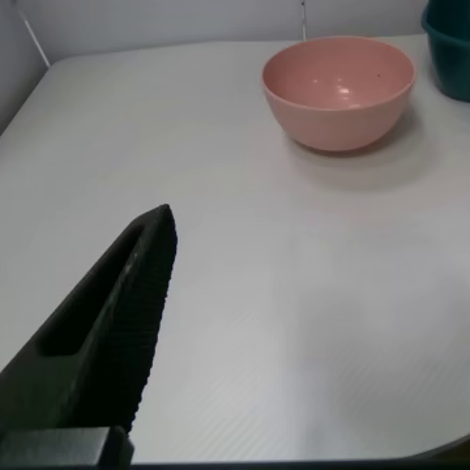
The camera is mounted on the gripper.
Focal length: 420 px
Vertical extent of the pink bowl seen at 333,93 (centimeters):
6.8
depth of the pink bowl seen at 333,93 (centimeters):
47.5
